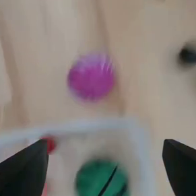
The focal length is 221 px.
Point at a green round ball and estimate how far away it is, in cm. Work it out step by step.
Pixel: (103, 185)
Edge pixels: (74, 186), (127, 186)
Apparent span = 127 - 74 = 53 px
Physical span ≈ 5.4 cm
Depth = focal length × physical span / apparent span = 221 × 5.4 / 53 = 22.5 cm
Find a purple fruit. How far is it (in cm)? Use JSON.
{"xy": [90, 77], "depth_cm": 23.1}
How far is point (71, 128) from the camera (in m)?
0.279
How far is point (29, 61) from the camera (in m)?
0.282
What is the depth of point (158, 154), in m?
0.273
